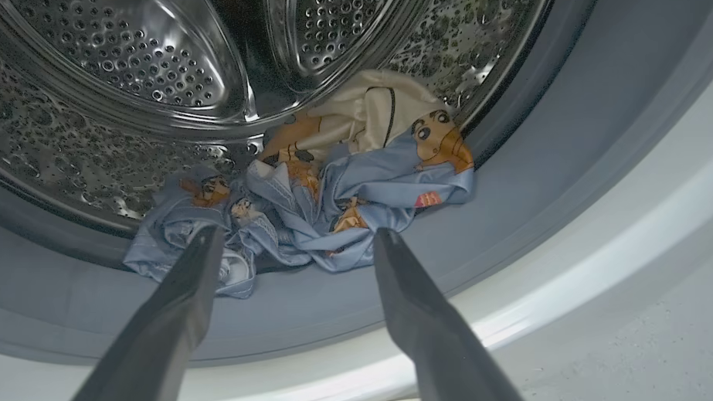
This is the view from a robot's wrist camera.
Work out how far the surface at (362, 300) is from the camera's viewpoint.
0.269 meters
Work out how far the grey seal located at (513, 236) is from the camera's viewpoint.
0.231 meters
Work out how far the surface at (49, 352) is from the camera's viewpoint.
0.183 meters
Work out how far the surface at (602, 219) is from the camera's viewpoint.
0.233 meters
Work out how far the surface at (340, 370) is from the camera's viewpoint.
0.305 meters
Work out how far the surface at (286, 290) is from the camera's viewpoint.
0.276 meters
